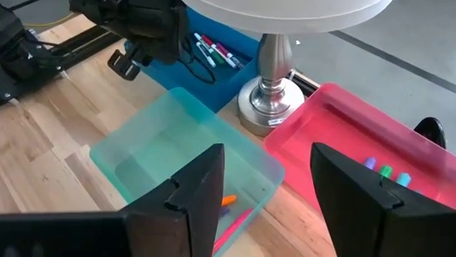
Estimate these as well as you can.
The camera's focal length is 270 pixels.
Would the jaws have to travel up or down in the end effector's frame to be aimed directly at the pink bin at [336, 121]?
Down

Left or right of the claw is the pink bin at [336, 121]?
Right

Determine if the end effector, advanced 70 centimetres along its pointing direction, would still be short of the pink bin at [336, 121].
No

